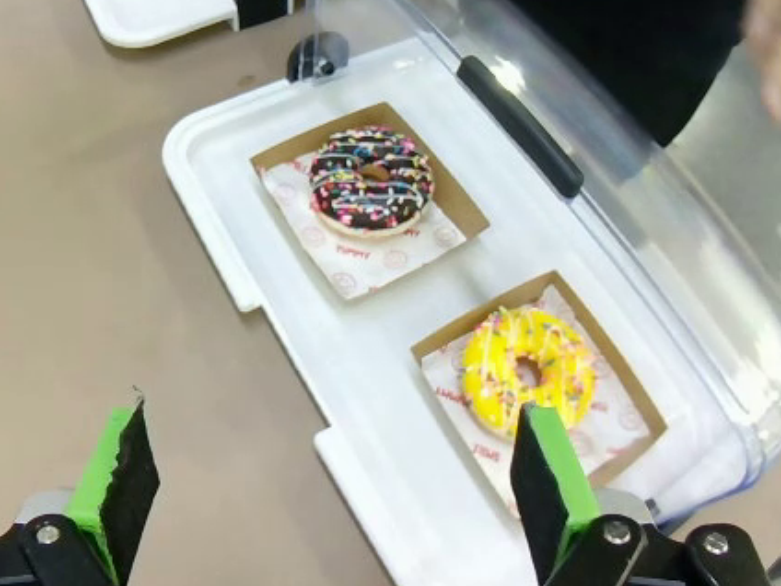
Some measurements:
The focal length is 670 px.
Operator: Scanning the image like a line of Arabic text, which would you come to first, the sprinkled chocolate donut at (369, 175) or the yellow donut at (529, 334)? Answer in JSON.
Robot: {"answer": "the yellow donut"}
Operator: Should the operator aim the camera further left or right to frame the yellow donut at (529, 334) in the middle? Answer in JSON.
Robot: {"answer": "right"}
